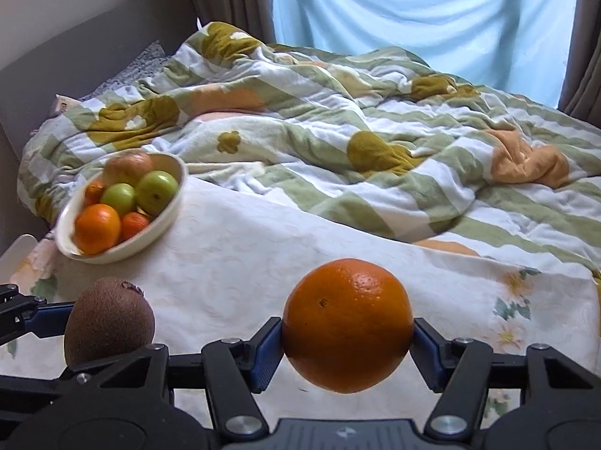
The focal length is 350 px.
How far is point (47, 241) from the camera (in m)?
0.35
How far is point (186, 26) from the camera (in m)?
1.33
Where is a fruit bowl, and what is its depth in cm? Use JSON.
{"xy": [165, 162], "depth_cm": 41.5}
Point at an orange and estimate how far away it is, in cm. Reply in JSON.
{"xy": [346, 316], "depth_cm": 12.0}
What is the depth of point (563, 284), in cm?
28.3
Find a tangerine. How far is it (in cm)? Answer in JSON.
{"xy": [133, 221], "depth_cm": 32.6}
